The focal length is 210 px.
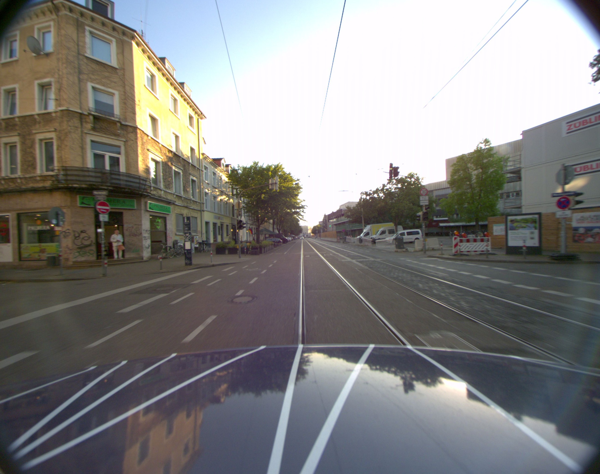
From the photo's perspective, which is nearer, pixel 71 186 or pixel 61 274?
pixel 61 274

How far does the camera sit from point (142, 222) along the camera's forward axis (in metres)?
13.8

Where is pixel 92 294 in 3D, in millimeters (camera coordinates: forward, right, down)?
(6785, -6723, 1785)

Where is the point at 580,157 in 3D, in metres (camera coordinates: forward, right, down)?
(13.22, 17.52, -5.11)

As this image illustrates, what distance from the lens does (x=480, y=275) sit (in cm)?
781

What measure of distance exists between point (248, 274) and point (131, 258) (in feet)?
29.8

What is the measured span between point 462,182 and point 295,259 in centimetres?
3492

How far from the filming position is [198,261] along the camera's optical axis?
47.8ft

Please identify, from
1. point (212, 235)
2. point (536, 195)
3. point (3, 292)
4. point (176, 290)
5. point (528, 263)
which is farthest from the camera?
point (212, 235)

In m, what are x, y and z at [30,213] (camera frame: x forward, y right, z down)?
(11.96, -15.39, -1.44)

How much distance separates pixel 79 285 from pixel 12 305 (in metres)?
3.22

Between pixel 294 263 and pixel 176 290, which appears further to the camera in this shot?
pixel 294 263

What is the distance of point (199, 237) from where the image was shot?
21.6 metres

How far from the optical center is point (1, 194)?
38.7 ft

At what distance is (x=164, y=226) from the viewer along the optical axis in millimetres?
16144

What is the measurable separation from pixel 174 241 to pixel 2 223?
975 cm

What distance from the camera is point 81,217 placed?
1189 cm

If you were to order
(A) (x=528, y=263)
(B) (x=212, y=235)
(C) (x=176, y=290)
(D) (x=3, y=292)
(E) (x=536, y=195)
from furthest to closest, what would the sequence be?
(B) (x=212, y=235), (E) (x=536, y=195), (A) (x=528, y=263), (D) (x=3, y=292), (C) (x=176, y=290)

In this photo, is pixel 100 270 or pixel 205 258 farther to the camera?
pixel 205 258

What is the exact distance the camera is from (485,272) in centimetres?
845

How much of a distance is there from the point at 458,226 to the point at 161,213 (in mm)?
54044

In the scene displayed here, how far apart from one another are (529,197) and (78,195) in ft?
96.9

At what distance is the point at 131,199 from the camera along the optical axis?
43.7 feet
